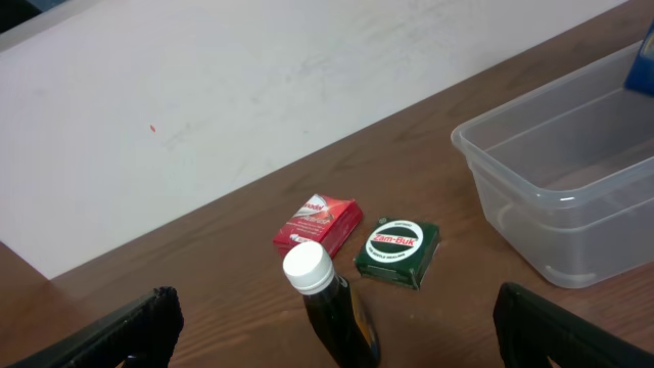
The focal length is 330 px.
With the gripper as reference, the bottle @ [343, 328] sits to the right.
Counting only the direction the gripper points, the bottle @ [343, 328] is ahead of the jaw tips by 8.7 centimeters.
